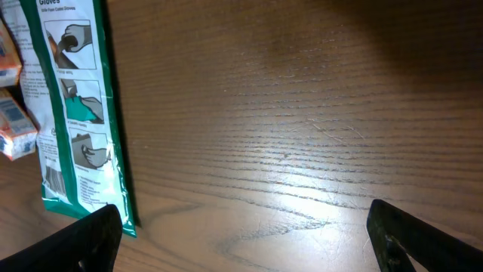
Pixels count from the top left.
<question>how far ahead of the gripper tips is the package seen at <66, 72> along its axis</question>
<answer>I'd say 14.7 cm.</answer>
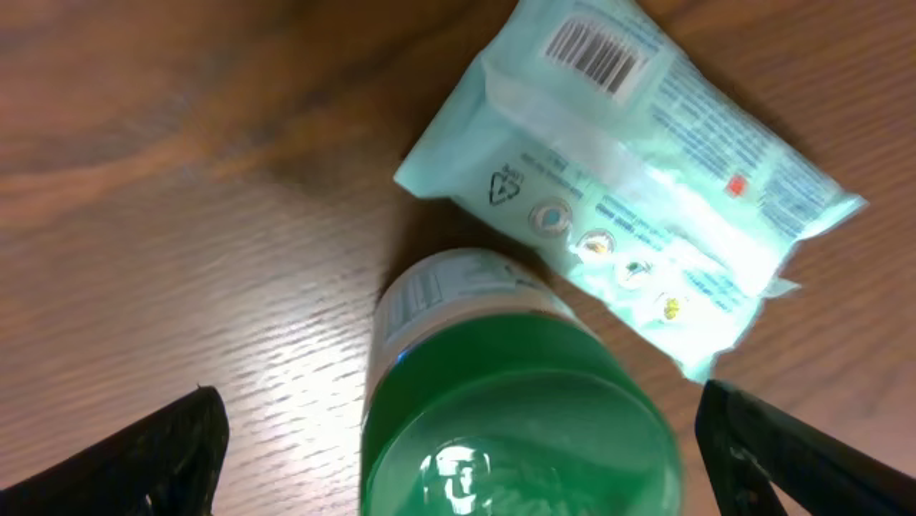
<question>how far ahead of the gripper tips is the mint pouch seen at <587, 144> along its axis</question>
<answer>I'd say 6.3 cm.</answer>
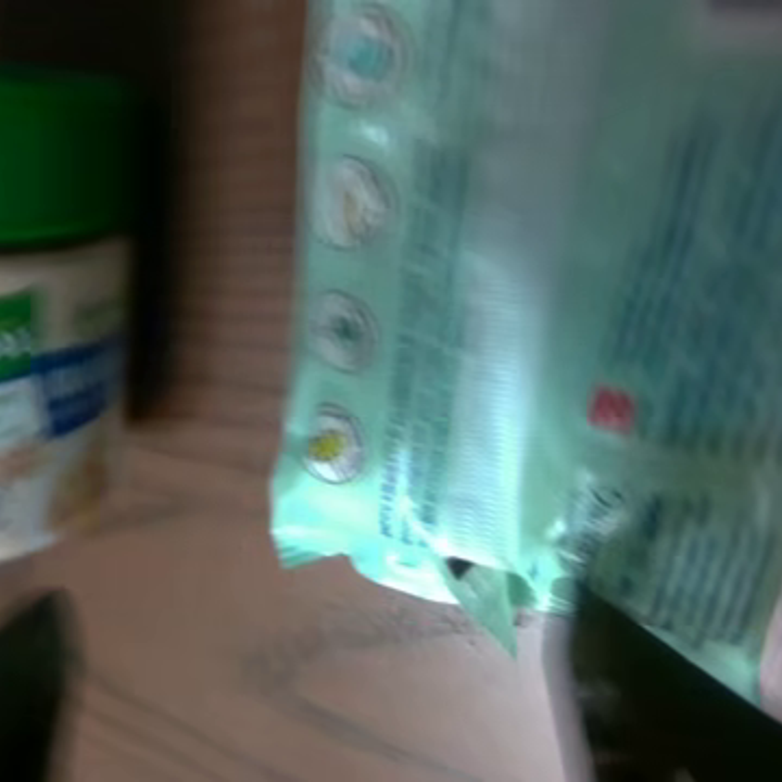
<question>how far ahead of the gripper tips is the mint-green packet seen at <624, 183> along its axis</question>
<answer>I'd say 1.0 cm.</answer>
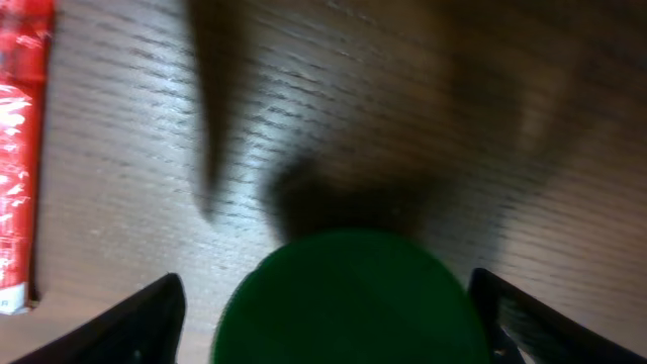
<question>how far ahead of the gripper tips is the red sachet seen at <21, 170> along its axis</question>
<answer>I'd say 0.8 cm.</answer>
